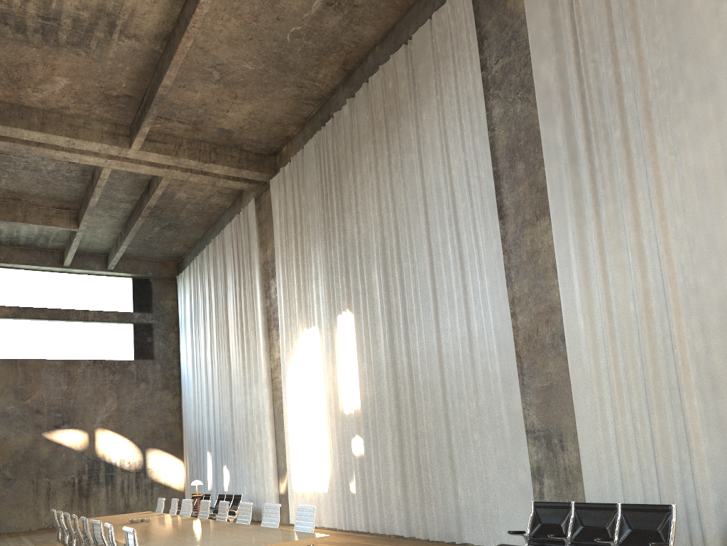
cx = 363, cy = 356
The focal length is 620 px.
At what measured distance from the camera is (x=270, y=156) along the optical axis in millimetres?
16126

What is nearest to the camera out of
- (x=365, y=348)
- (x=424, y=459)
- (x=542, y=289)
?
(x=542, y=289)

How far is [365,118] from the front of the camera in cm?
1216

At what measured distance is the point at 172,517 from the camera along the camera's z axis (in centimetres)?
1054

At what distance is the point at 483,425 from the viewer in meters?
9.25

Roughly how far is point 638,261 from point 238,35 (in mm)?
8560

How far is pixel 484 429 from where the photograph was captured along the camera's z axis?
364 inches

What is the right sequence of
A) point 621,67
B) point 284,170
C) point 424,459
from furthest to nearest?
1. point 284,170
2. point 424,459
3. point 621,67

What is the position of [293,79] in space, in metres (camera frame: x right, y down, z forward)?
(-1.46, -5.79, 13.03)

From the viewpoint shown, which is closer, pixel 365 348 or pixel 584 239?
pixel 584 239

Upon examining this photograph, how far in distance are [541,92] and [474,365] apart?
12.7 ft

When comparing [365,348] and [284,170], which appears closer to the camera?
[365,348]

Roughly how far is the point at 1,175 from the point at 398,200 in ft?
37.0

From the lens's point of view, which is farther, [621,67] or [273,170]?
[273,170]

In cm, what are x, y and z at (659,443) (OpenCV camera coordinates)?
(323, 93, 679)

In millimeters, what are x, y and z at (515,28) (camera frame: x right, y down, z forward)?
(2200, -4751, 9011)

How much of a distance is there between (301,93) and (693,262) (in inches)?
381

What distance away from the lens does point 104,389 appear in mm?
21961

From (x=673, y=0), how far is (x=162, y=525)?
9.16 metres

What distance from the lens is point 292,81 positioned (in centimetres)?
1308

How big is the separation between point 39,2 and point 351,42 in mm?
5413

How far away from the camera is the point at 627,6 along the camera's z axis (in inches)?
285

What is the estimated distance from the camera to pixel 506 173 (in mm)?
9128
